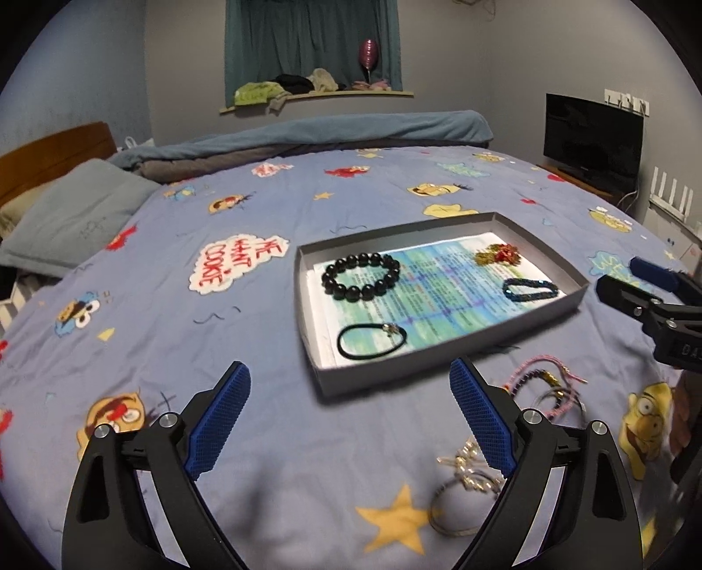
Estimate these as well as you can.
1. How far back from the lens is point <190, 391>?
19.7 cm
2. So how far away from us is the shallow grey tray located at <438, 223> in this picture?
34.8 cm
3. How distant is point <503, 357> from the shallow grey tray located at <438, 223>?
21.0 cm
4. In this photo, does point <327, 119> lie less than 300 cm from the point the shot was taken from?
yes
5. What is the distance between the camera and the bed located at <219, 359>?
22.9 cm
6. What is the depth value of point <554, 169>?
115.7 cm
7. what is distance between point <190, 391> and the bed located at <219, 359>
4.4 cm
